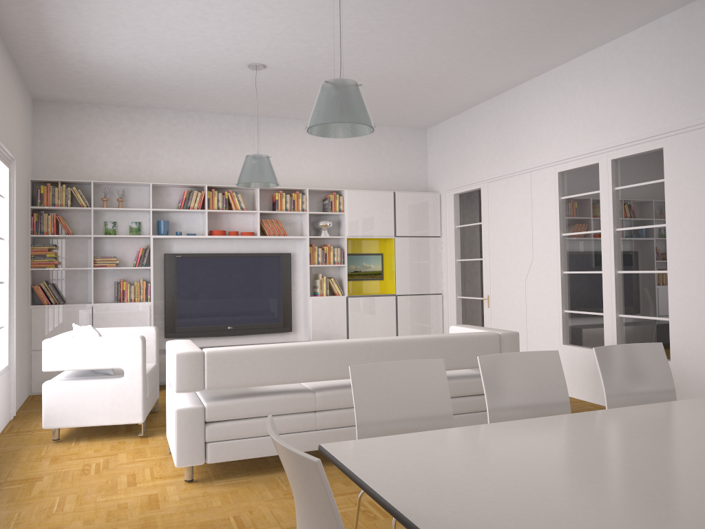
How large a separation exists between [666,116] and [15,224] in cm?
604

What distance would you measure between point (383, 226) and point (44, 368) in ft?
16.0

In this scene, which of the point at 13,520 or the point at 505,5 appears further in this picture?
the point at 505,5

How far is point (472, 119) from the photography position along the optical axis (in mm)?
8121

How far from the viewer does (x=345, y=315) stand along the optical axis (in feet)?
27.3

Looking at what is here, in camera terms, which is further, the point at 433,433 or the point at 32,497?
the point at 32,497

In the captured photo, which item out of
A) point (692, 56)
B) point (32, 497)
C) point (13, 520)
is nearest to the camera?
point (13, 520)

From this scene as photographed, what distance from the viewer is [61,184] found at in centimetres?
732

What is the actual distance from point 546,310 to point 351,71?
337 cm

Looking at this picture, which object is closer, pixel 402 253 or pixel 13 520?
pixel 13 520

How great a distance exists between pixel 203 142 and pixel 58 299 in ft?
8.76

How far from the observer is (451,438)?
2254 millimetres

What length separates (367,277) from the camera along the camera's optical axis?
879 centimetres

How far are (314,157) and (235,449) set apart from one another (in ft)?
17.6

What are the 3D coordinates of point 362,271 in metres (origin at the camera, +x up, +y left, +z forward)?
(-0.28, -0.14, 8.76)

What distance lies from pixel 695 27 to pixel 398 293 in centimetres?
487

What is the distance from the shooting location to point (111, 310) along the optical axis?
7.29 meters

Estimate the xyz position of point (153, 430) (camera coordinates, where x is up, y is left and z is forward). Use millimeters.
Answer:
(-1547, 1716, 5274)

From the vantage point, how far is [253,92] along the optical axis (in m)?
7.28

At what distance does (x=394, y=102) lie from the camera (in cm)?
784

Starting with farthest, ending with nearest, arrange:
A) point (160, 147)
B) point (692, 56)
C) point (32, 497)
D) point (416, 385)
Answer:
point (160, 147)
point (692, 56)
point (32, 497)
point (416, 385)

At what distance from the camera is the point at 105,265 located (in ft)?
24.1

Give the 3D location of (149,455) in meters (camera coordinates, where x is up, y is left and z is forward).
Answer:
(-1.52, 1.52, 4.55)
